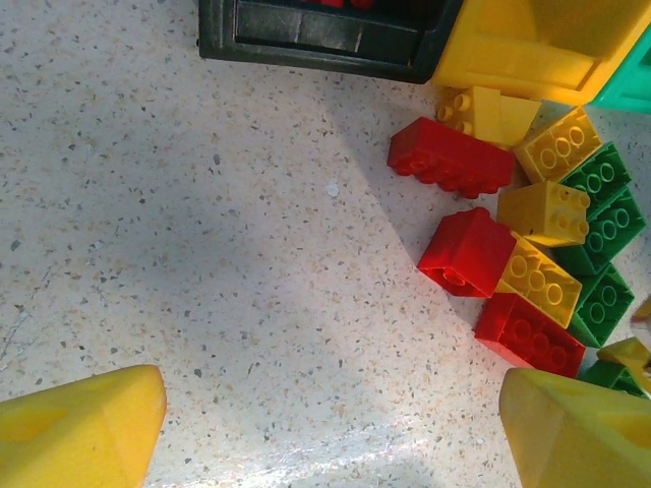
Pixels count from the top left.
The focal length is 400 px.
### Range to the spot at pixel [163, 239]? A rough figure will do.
Maybe 0.19m.

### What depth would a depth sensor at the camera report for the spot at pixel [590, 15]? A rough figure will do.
Maybe 0.24m.

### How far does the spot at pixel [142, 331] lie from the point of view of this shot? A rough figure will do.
Close to 0.18m.

